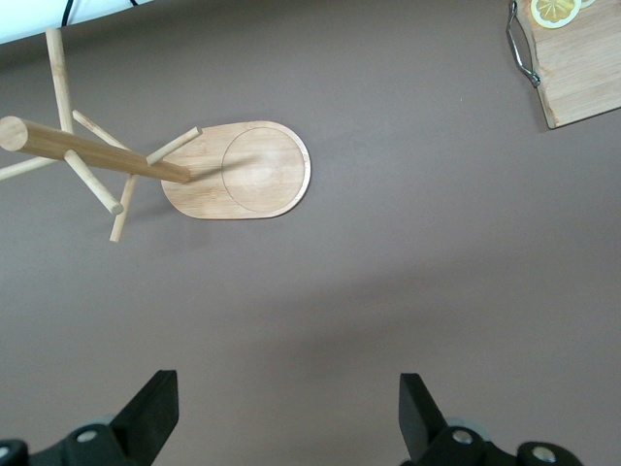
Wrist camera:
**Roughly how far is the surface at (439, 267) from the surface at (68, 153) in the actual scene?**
Just about 44.7 centimeters.

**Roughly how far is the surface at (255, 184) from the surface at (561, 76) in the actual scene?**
Just about 42.5 centimeters.

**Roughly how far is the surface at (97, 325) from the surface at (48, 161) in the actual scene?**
Just about 35.2 centimeters.

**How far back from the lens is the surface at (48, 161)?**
The depth is 30.2 centimeters.

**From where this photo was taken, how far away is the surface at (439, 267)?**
The camera is 52.3 centimeters from the surface at (439, 267).

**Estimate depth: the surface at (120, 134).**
It's roughly 54.7 centimeters from the lens.

